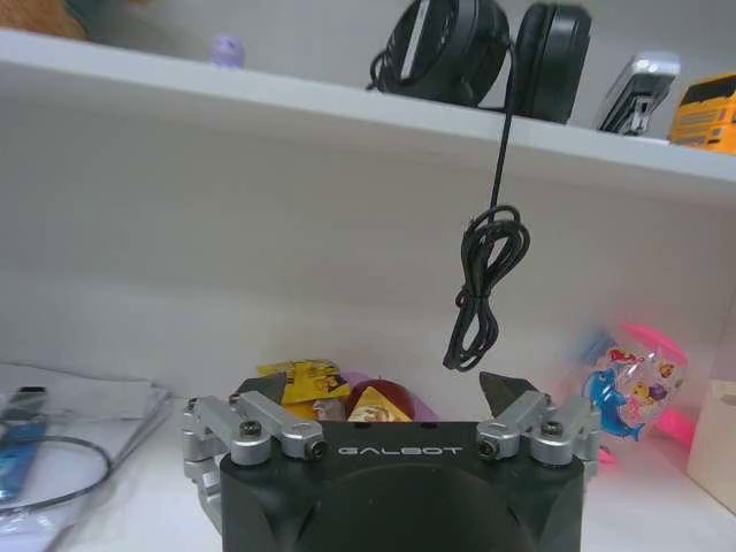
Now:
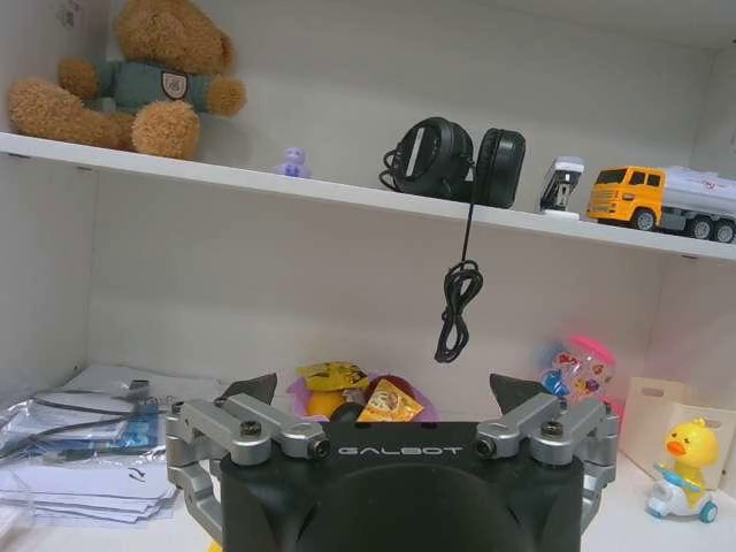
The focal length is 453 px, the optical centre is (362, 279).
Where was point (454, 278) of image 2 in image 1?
[480, 237]
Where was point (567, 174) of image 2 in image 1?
[651, 80]
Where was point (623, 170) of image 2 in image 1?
[733, 78]
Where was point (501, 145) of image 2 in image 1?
[556, 26]
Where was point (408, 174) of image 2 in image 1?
[405, 75]
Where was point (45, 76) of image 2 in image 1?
out of view
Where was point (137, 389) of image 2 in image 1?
[24, 401]
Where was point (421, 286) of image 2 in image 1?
[424, 258]
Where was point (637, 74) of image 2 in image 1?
out of view
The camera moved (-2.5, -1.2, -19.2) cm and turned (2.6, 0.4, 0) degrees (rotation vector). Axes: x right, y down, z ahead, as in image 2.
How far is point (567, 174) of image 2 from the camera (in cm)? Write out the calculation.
Same point in image 1: (651, 80)
Lens distortion: small
Corrected for the turn = (651, 80) rotated by (-2.6, -0.4, 0) degrees = (641, 105)
Shift in x = 641 - 567 = 74 px
Pixels from centre = 641 - 362 = 279 px
Depth = (focal length · move right - pixels from centre · move ahead) / shift = (453 · (-2.5) - 279 · (-19.2)) / 74 = (-1132.5 - (-5356.8)) / 74 = 4224.3 / 74 = 57.1 cm
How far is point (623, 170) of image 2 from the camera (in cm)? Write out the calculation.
Same point in image 1: (733, 78)
Lens distortion: small
Corrected for the turn = (733, 78) rotated by (-2.6, -0.4, 0) degrees = (721, 103)
Shift in x = 721 - 623 = 98 px
Pixels from centre = 721 - 362 = 359 px
Depth = (focal length · move right - pixels from centre · move ahead) / shift = (453 · (-2.5) - 359 · (-19.2)) / 98 = (-1132.5 - (-6892.8)) / 98 = 5760.3 / 98 = 58.8 cm
